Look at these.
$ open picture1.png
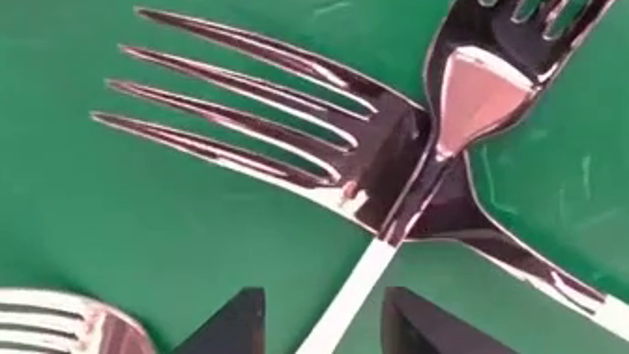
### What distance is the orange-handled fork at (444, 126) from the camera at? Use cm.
As far as I can tell, the orange-handled fork at (444, 126) is 10.9 cm from the camera.

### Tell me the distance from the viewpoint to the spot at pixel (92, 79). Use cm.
Measured from the camera, the spot at pixel (92, 79) is 11.9 cm away.

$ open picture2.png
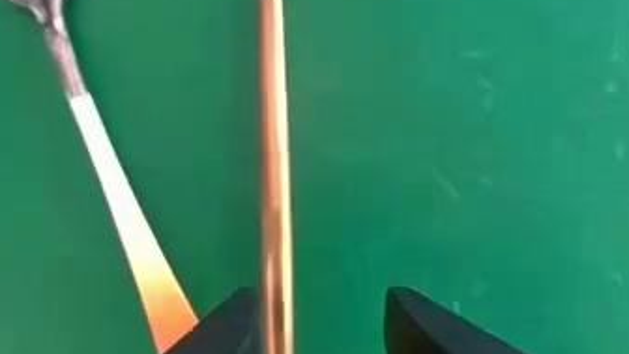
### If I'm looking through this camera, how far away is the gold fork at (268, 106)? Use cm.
The picture puts the gold fork at (268, 106) at a depth of 13.6 cm.

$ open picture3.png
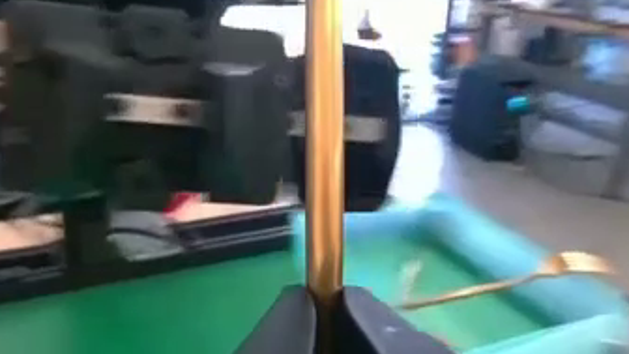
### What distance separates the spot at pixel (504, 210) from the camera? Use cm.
The range from the camera to the spot at pixel (504, 210) is 309.7 cm.

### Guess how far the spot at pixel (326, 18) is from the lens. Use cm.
The depth of the spot at pixel (326, 18) is 10.1 cm.

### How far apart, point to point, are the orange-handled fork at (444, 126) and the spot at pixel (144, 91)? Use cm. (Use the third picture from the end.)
The orange-handled fork at (444, 126) and the spot at pixel (144, 91) sit about 5.7 cm from each other.

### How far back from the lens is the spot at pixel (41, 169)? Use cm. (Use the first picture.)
The picture puts the spot at pixel (41, 169) at a depth of 12.7 cm.

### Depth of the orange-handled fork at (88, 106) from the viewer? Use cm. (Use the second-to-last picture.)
The camera's distance to the orange-handled fork at (88, 106) comes out to 13.5 cm.

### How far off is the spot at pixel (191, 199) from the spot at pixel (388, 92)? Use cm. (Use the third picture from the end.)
A string stretched from the spot at pixel (388, 92) to the spot at pixel (191, 199) would measure 4.5 cm.

